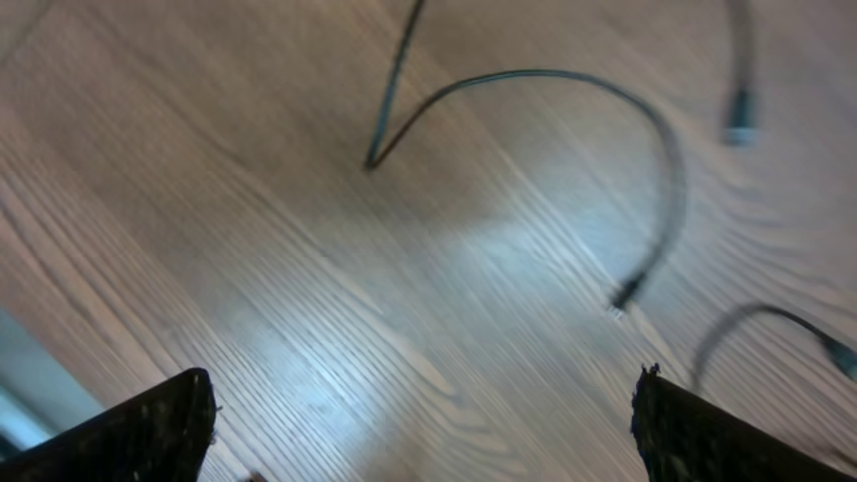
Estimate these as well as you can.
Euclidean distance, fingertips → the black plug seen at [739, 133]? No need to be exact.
About 341 mm.
